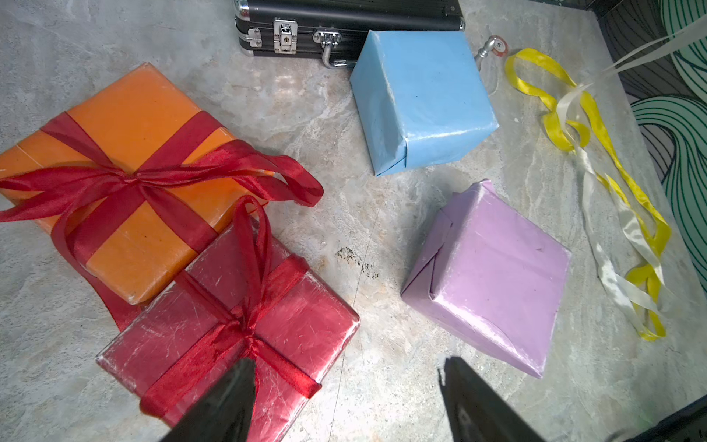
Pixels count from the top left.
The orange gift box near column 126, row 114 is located 23.9 cm from the end effector's fingertips.
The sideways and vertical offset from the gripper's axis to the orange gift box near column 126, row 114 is 17.4 cm to the left and 7.3 cm up.
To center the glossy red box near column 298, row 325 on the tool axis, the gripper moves 3.9 cm to the left and 6.5 cm down.
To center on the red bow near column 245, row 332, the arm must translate left.
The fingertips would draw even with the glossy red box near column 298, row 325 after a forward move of 7.8 cm.
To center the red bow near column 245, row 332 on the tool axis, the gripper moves 7.3 cm to the left and 5.4 cm down.
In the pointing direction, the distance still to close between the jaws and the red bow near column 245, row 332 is 6.2 cm.
